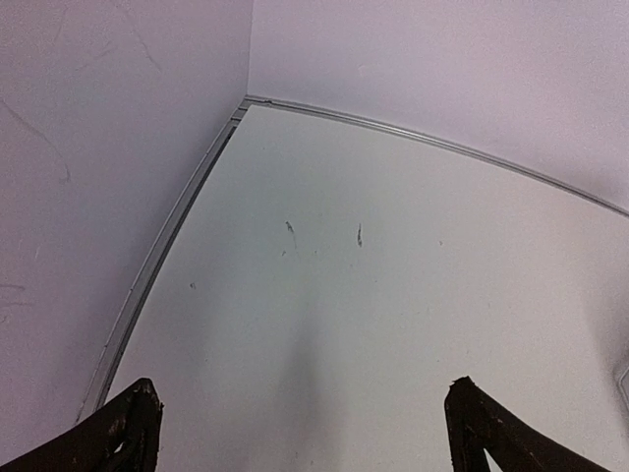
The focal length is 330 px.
remaining TCP advance to the whiteboard at x=352, y=267 (centimetres) = 18
TCP lateral offset to the whiteboard at x=352, y=267 (centimetres) = right: 4
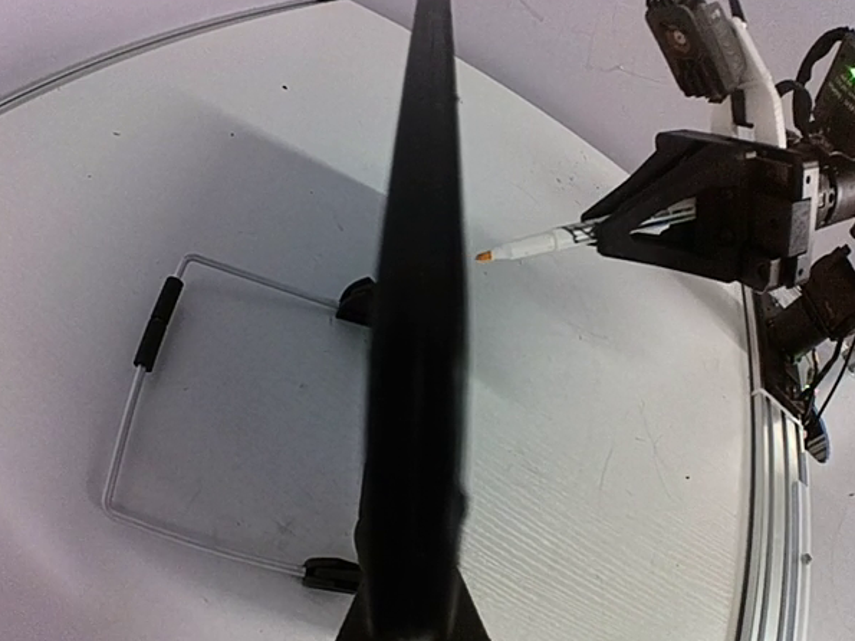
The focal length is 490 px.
remaining TCP advance to the marker at x=562, y=237 (centimetres) = 13
TCP lateral offset to the marker at x=562, y=237 (centimetres) = right: 6
